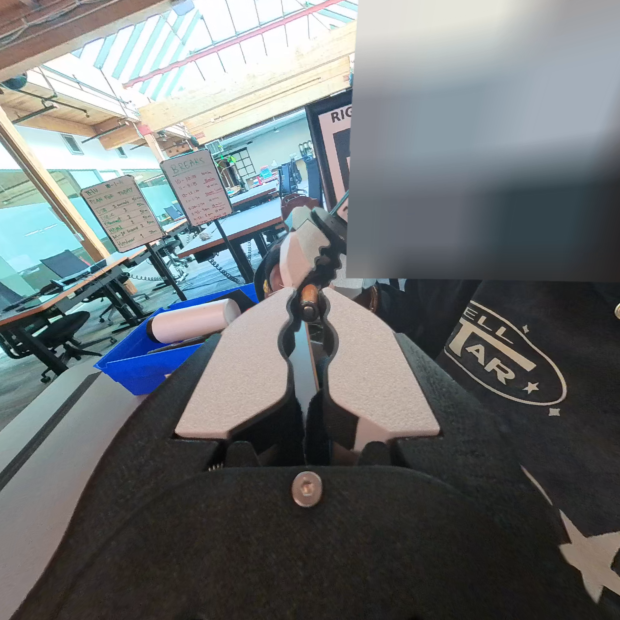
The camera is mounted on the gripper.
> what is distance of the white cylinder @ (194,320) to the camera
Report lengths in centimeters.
~56.0 cm.
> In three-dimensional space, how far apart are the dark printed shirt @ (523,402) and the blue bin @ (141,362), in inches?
~21.4 in.
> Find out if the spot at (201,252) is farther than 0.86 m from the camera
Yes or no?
Yes.
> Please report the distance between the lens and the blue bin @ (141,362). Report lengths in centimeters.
~47.1 cm.
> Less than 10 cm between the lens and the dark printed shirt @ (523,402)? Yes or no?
No.
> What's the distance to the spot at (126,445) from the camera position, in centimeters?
~6.0 cm.
